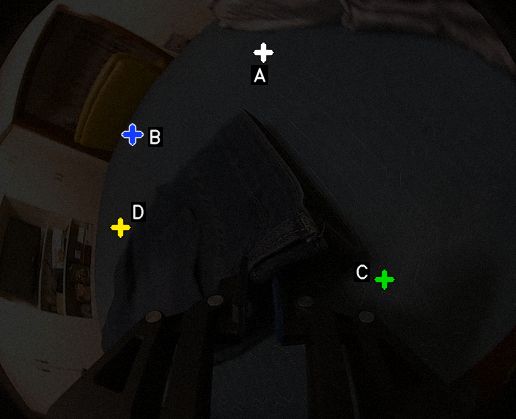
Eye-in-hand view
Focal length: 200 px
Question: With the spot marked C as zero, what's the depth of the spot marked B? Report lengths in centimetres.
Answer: 73.3

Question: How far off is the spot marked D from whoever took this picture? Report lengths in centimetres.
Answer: 53.6

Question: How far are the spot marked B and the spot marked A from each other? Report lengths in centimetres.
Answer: 89.3

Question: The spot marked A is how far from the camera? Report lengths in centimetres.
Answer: 30.9

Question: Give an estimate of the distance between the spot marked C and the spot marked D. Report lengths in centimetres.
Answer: 68.5

